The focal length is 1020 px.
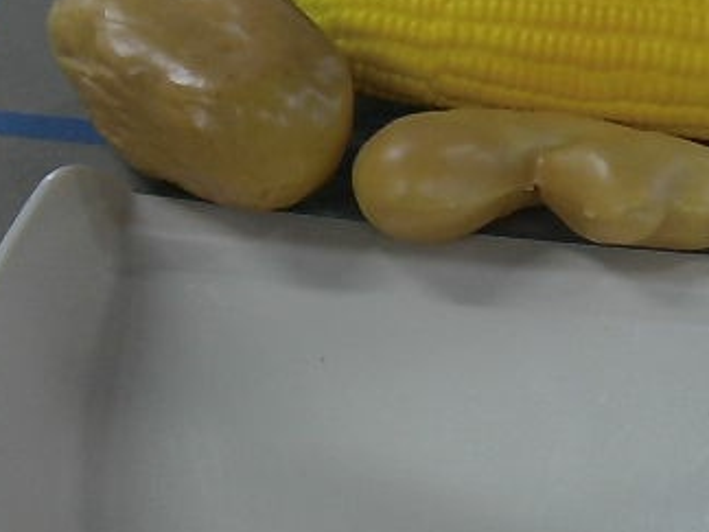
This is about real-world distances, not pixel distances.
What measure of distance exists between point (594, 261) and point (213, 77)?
110 millimetres

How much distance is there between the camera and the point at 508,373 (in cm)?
25.5

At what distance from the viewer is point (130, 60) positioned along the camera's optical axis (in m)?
0.262

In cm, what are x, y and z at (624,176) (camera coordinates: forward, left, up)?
(25.5, -6.8, 2.3)

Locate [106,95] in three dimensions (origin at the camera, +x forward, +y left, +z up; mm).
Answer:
(271, 62, 43)

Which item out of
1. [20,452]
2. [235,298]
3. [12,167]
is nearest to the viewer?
[20,452]

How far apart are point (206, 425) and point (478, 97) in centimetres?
11.4

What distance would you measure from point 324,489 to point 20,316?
7.9 centimetres

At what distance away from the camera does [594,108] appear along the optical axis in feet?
0.902

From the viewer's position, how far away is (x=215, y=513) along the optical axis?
235 mm

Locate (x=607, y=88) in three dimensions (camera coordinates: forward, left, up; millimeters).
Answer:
(271, -68, 48)

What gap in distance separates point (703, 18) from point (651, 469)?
120 millimetres

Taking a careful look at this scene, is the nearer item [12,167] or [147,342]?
[147,342]

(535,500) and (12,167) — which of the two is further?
(12,167)

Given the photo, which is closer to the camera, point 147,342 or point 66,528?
point 66,528

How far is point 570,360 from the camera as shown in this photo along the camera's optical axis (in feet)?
0.842

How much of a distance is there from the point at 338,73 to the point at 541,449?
4.35 inches

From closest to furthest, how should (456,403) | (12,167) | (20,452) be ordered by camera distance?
1. (20,452)
2. (456,403)
3. (12,167)

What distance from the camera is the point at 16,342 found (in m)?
0.236

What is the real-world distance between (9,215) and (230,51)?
3.42 inches

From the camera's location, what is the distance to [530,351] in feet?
0.849

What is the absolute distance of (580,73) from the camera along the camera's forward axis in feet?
0.890

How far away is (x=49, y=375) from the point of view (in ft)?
0.810
